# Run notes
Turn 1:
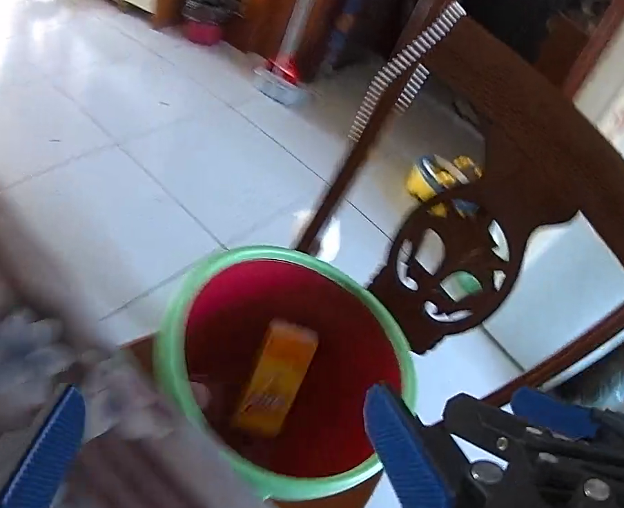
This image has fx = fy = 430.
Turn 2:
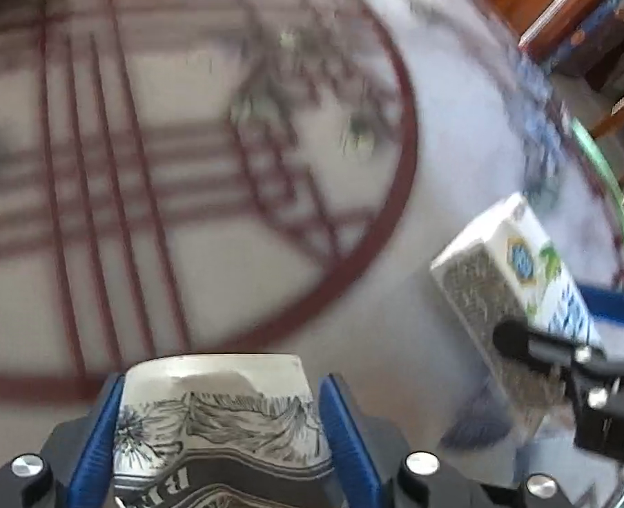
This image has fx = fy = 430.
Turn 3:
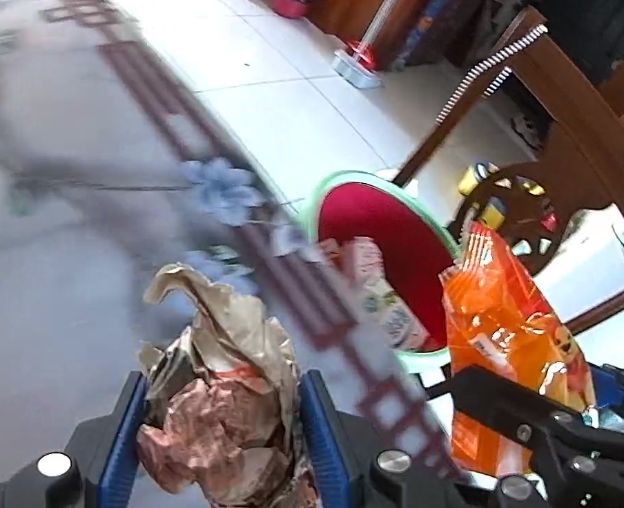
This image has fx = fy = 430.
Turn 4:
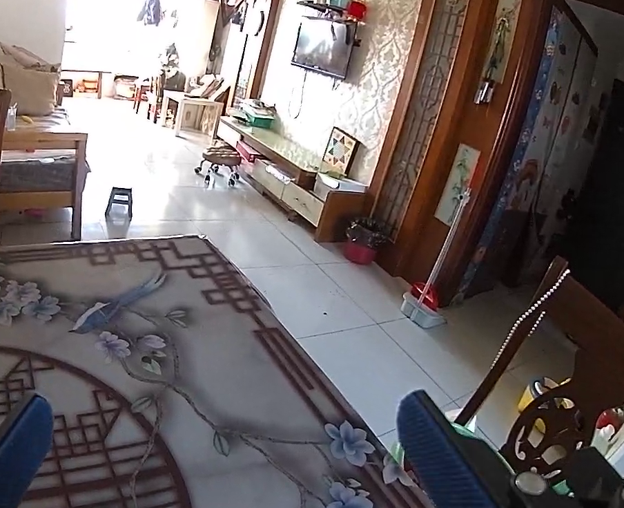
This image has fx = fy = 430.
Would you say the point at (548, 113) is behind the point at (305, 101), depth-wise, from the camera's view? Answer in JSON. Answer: {"result": false}
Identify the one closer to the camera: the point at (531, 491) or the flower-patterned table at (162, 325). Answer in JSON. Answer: {"result": "point at (531, 491)"}
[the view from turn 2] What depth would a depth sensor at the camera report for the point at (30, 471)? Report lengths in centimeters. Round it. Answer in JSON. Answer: {"result_cm": 6}
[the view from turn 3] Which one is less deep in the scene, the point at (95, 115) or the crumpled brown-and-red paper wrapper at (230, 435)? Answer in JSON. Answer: {"result": "crumpled brown-and-red paper wrapper at (230, 435)"}
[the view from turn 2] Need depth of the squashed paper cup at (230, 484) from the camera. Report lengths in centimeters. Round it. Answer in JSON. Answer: {"result_cm": 9}
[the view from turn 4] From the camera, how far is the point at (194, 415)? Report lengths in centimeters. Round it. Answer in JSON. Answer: {"result_cm": 42}
